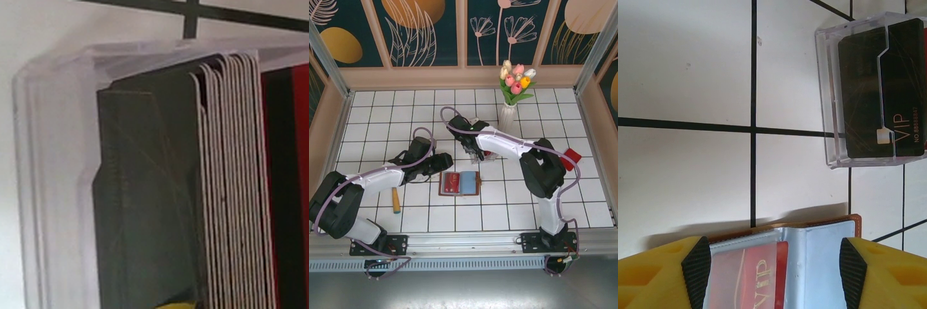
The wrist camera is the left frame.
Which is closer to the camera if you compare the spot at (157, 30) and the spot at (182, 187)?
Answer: The spot at (182, 187).
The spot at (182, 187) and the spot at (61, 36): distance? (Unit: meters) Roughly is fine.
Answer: Approx. 0.08m.
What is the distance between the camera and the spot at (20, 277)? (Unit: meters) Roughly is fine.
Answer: Approx. 0.16m.
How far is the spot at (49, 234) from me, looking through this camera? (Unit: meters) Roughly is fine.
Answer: Approx. 0.16m.
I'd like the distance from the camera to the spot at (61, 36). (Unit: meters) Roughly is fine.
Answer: Approx. 0.16m.
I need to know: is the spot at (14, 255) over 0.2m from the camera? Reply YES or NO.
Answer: NO.
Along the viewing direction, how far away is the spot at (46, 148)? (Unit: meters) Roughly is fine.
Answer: Approx. 0.16m.
